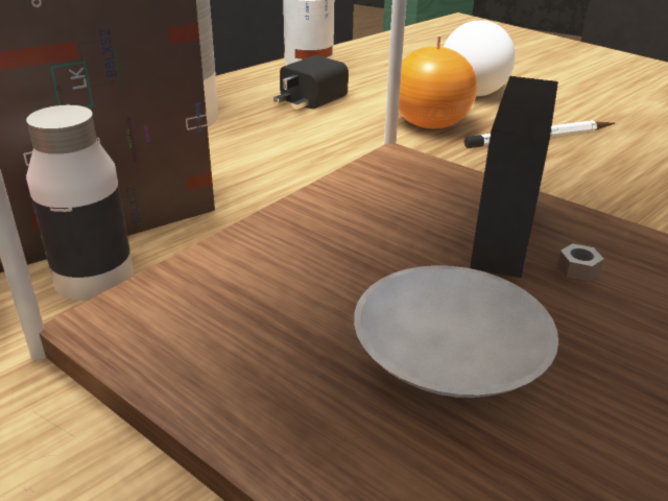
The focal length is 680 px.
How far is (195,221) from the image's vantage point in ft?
1.417

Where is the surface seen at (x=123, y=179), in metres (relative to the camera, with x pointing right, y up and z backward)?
(-0.123, 0.042, -0.396)

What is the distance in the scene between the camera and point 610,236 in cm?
39.6

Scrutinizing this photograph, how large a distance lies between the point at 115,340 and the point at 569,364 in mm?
207

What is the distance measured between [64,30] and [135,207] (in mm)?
110

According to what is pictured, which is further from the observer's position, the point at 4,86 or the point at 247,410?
the point at 4,86

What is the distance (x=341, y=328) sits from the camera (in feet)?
1.054

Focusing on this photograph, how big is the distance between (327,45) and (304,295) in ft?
1.230

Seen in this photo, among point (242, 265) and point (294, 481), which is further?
point (242, 265)

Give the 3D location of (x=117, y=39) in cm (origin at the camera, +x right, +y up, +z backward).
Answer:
(-11.4, 11.2, -35.7)

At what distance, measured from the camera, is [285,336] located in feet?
1.035

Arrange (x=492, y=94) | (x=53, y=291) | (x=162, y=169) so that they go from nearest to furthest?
(x=53, y=291)
(x=162, y=169)
(x=492, y=94)

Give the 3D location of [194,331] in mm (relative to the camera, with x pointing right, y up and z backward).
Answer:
(-66, -38, -318)

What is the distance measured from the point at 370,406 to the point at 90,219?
0.554ft

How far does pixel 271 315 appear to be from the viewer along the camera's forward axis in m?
0.329

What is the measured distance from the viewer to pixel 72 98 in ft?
1.175

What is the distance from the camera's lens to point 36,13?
0.329m

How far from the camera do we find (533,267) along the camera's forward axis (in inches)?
14.46

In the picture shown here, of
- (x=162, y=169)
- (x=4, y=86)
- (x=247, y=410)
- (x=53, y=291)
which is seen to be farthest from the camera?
(x=162, y=169)

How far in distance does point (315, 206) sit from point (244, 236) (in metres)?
0.054

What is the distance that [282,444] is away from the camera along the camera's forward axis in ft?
0.859

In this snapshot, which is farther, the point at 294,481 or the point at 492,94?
the point at 492,94

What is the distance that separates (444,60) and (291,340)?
305mm
